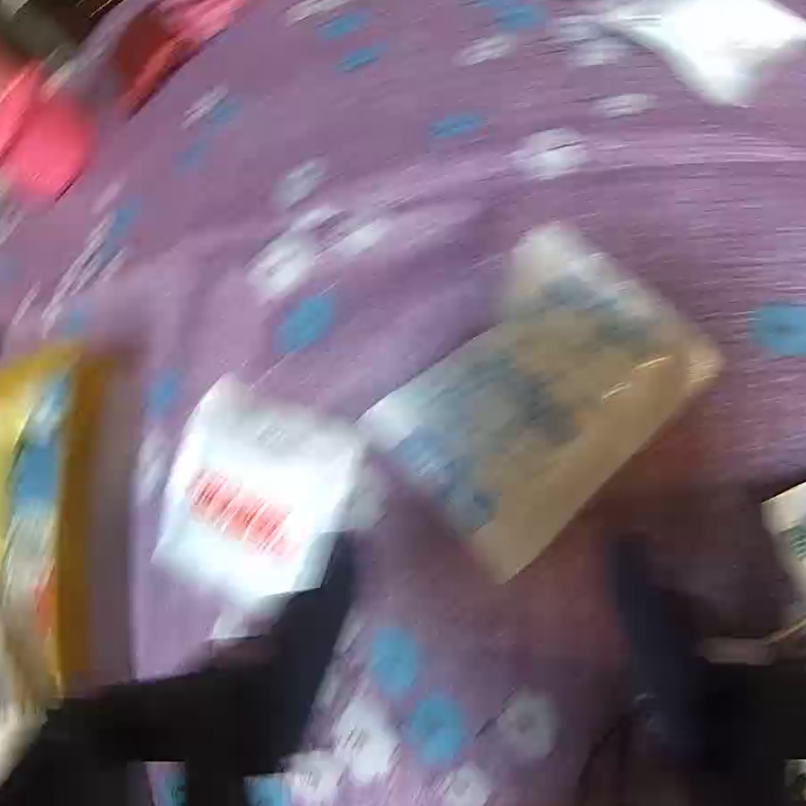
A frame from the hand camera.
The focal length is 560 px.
Assuming grippers parked at each side edge of the image and the closer one picks things up, will the right gripper pick up the red-and-white packet @ 259,495? -> No
A hand sweeping in sideways from the right side of the frame would come level with which one first, the tan pack or the red-and-white packet @ 259,495? -> The tan pack
Mirror this picture across its horizontal midline: is the tan pack now right or left of centre? -> Right
